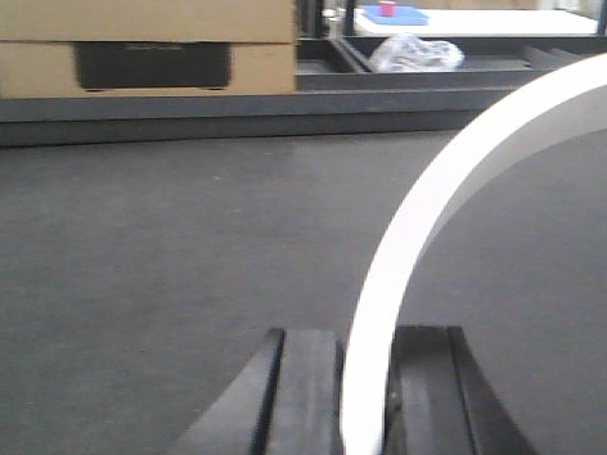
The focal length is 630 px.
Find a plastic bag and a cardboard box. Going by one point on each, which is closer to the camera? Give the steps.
Plastic bag: pixel (403, 53), depth ≈ 139.5 cm
Cardboard box: pixel (86, 23), depth ≈ 103.8 cm
Comparison: 103.8 < 139.5
Closer: cardboard box
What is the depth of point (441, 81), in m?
1.32
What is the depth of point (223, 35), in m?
1.06
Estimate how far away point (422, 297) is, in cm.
67.8
